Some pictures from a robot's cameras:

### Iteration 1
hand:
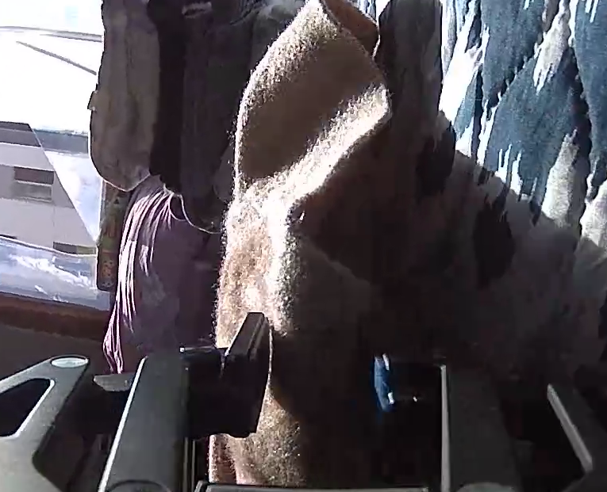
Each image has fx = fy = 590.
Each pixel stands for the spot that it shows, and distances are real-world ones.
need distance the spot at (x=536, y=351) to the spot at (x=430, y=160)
That's roughly 7.4 cm.
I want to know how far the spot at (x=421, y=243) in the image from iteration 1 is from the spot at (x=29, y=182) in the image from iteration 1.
Somewhere around 207.1 cm.
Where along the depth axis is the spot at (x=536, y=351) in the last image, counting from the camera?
12.1 cm, roughly.

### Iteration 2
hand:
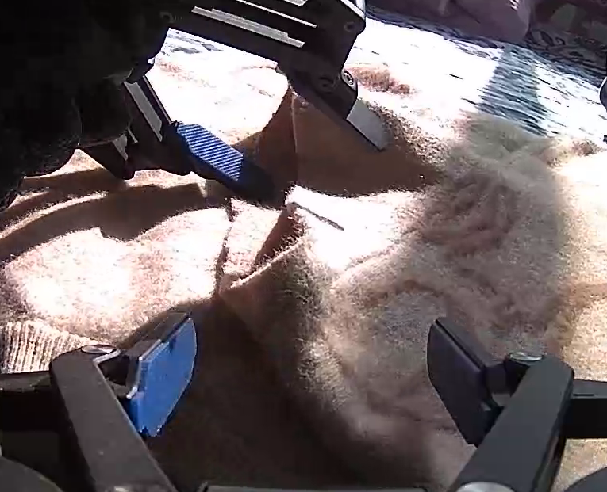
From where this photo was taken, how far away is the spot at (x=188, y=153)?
I'd estimate 23.9 cm.
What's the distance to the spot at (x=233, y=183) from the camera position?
Roughly 24.9 cm from the viewpoint.
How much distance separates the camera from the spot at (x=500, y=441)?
Roughly 7.1 cm.

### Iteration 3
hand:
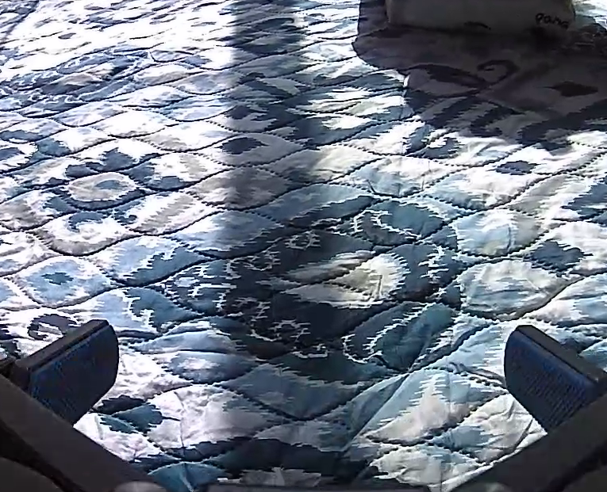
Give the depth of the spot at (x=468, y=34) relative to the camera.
I'd say 54.7 cm.
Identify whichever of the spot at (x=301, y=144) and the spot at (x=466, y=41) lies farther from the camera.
My answer is the spot at (x=466, y=41).
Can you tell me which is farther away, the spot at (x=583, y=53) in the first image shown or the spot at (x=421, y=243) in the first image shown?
The more distant is the spot at (x=421, y=243) in the first image shown.
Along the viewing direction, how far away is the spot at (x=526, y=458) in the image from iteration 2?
Approximately 6.6 cm.
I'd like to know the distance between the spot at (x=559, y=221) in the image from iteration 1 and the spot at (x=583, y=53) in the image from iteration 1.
Close to 3.7 cm.
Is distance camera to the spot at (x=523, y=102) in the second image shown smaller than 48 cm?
no
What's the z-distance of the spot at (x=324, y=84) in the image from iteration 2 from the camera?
20.3 cm or so.
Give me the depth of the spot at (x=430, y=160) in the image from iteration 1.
I'd estimate 17.4 cm.
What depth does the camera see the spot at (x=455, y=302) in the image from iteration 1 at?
Looks like 15.7 cm.
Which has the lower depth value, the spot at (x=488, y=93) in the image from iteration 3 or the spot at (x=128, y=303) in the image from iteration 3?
The nearer one is the spot at (x=128, y=303) in the image from iteration 3.
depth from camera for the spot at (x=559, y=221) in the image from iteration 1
11.8 cm.
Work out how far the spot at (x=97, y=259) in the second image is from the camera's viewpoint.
19.9 cm.
